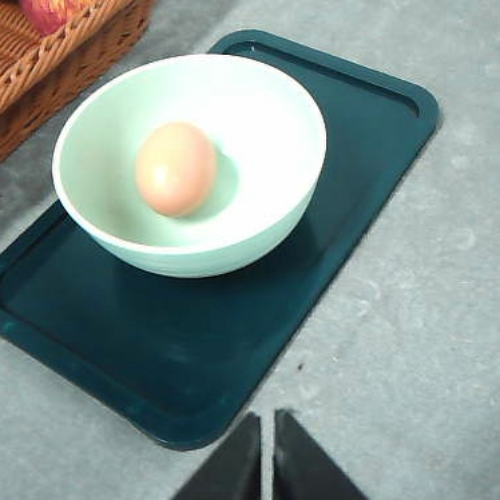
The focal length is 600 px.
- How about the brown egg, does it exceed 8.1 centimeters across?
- no
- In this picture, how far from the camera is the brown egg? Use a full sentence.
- The estimated depth of the brown egg from the camera is 31.9 centimeters.
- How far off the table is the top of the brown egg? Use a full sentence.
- Measured up from the table, the highest point of the brown egg is at 4.4 centimeters.
